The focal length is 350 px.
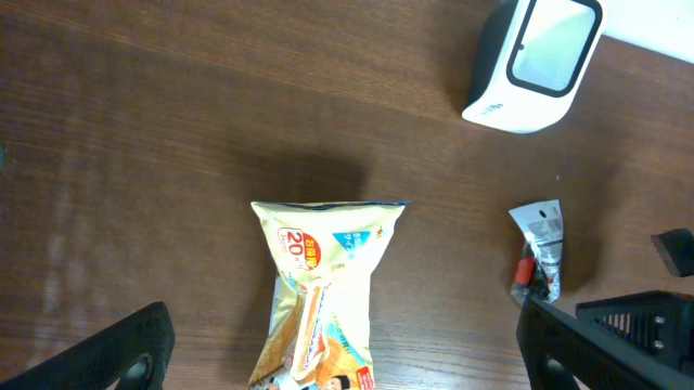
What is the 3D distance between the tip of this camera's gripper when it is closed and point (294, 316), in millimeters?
215

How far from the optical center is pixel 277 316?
310mm

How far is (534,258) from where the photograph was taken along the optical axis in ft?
1.28

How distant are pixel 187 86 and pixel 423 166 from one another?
244 mm

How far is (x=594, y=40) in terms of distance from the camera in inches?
12.40

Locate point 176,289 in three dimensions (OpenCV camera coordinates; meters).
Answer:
(-0.159, 0.087, 0.323)

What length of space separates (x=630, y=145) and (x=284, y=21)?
43.3 centimetres

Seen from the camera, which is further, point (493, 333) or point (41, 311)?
point (493, 333)

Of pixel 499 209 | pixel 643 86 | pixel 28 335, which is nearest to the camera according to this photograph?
pixel 28 335

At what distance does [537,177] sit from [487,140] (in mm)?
76

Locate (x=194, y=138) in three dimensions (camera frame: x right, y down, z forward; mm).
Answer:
(-143, -54, 325)

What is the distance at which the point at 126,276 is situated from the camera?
1.031 feet

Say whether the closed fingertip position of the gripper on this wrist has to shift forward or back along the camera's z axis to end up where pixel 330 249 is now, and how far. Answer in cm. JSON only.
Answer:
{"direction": "forward", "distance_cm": 18.6}

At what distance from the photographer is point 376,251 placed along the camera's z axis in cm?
30.7

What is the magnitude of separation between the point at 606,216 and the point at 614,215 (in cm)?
1.1

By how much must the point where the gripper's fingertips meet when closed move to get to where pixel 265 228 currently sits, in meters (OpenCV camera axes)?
(-0.064, -0.009, 0.181)

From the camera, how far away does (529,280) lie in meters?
0.39

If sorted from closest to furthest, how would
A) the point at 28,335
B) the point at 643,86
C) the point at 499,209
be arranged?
the point at 28,335, the point at 499,209, the point at 643,86

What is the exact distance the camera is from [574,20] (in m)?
0.31

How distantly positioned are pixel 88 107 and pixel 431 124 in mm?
324

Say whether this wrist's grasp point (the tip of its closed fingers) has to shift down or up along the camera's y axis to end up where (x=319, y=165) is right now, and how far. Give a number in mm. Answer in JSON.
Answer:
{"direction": "up", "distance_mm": 64}

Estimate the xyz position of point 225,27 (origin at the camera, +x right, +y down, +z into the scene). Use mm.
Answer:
(-116, -159, 330)

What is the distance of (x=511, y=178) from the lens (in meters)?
0.40

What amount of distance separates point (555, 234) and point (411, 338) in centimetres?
19.7

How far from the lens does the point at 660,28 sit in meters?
0.42

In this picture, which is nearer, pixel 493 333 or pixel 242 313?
pixel 242 313

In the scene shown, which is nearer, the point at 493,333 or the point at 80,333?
the point at 80,333
